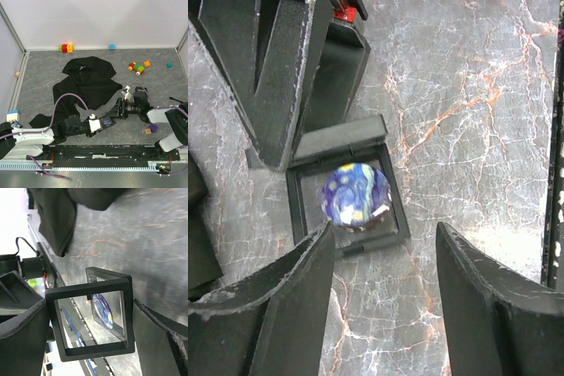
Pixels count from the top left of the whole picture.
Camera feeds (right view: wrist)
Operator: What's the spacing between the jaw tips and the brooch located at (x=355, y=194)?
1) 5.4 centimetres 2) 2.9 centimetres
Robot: 1) 5.4 centimetres
